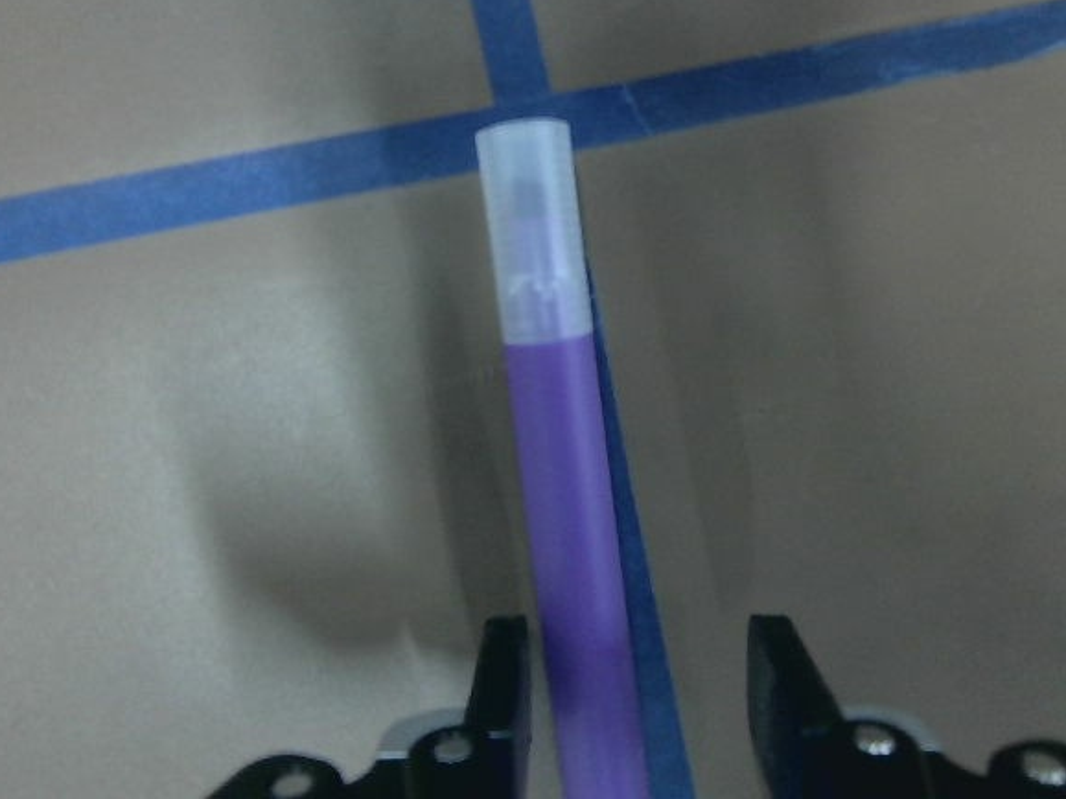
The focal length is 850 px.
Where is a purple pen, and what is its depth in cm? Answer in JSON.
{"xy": [527, 177], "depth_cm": 14.0}
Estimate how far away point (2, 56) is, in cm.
13.8
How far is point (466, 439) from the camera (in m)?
0.155
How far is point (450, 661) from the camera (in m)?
0.159
